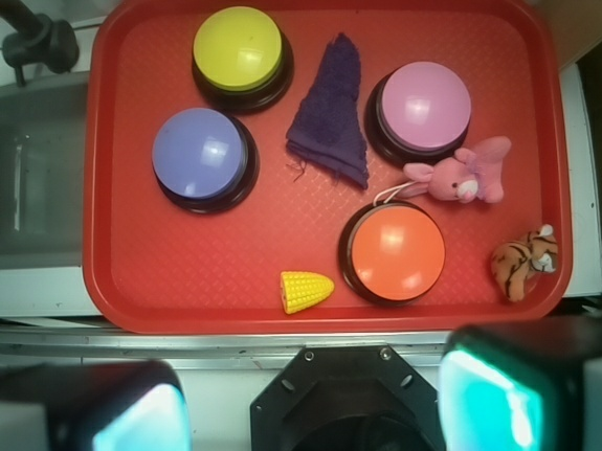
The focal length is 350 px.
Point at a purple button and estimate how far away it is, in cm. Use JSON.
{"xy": [199, 156], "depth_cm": 26.0}
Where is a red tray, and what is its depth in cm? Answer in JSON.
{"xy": [169, 269], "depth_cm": 29.0}
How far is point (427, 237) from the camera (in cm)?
25.4
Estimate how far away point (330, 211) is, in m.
0.292
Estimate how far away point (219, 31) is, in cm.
25.9
